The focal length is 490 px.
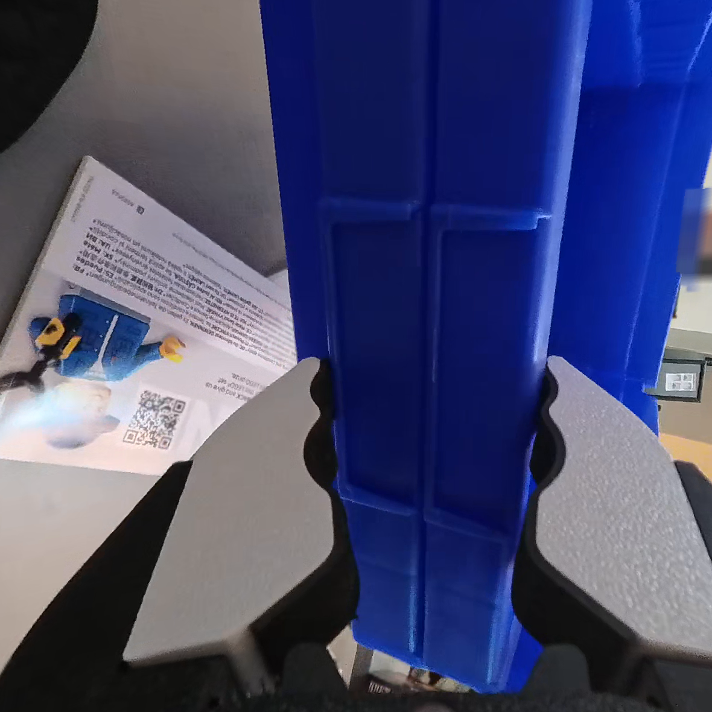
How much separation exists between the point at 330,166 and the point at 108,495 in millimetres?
216

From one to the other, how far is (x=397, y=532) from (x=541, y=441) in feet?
0.167

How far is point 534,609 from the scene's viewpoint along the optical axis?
0.218 ft

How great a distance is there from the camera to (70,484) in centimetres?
24.1

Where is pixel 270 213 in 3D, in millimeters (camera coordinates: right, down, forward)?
(-47, -84, 316)

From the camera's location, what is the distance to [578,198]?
320 mm

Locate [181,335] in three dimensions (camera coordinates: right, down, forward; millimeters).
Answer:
(-87, -9, 274)

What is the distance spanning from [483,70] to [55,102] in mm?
192

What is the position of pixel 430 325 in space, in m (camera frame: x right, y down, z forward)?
(0.017, -0.006, 0.107)

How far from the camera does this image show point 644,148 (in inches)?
10.96

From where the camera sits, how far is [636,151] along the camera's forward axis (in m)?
0.282

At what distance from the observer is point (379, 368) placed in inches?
4.62

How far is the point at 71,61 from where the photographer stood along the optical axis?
8.22 inches

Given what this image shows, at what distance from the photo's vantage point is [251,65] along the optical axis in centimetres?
29.0

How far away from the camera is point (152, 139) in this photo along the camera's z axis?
251 millimetres
